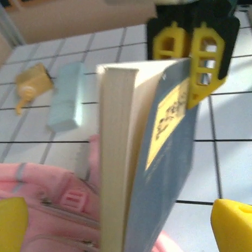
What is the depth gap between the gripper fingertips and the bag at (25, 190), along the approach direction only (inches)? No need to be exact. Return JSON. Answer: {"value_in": 7}
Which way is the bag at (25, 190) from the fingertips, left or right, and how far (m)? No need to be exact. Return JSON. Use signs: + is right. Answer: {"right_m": -0.14}
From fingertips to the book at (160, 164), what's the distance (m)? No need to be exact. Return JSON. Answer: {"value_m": 0.04}
